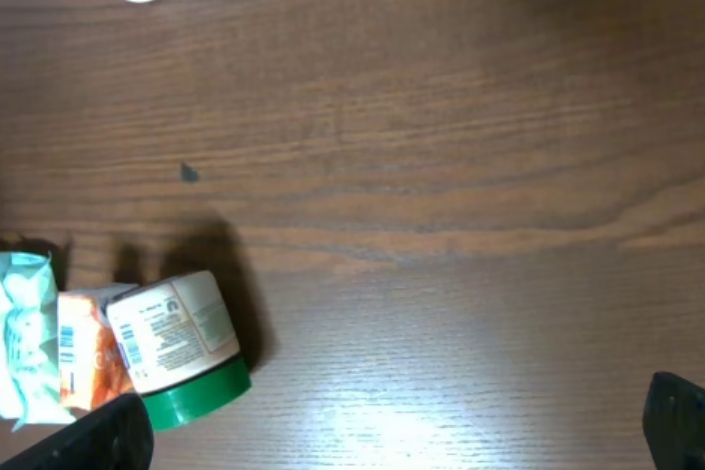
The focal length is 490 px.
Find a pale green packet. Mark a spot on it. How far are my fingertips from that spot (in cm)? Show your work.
Where the fingertips would meet: pixel (383, 426), depth ≈ 9.5 cm
Pale green packet: pixel (9, 316), depth ≈ 34.3 cm
Forward = object depth - fingertip depth = 34.3 - 9.5 = 24.8 cm
Right of the fingertips ≈ -26.6 cm
Down from the fingertips ≈ 1.4 cm
Distance = √(forward² + right² + down²) = √(24.8² + (-26.6)² + 1.4²) = 36.4 cm
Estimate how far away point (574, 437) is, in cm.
31.0
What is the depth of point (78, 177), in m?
0.356
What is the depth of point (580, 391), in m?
0.308
